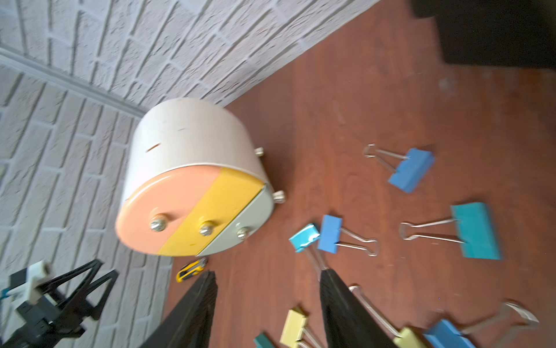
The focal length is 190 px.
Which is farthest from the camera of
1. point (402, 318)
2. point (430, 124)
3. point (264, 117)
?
point (264, 117)

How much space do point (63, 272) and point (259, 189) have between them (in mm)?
641

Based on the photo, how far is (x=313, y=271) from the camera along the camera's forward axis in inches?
12.42

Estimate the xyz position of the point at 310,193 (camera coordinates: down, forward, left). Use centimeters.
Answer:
(3.8, 35.3, -7.4)

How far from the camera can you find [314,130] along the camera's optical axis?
37.8cm

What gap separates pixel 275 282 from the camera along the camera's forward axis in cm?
36.0

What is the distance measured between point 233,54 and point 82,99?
0.535 metres

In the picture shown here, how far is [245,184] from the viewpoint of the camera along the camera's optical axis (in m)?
0.286

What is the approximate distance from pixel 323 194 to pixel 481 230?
0.186 metres

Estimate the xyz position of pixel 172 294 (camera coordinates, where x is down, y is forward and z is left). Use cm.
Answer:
(36.0, 61.0, 30.3)

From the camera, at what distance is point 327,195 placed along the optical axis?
329 millimetres

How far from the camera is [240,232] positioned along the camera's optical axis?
363 millimetres

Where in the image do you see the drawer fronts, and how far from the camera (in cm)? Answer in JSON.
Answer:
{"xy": [195, 212], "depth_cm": 29.1}

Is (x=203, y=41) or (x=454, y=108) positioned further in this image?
(x=203, y=41)

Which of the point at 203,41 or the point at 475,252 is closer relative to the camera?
the point at 475,252

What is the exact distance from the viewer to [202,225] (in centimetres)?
31.3

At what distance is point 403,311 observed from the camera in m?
0.228

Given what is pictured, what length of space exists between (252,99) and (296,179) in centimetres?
28.8
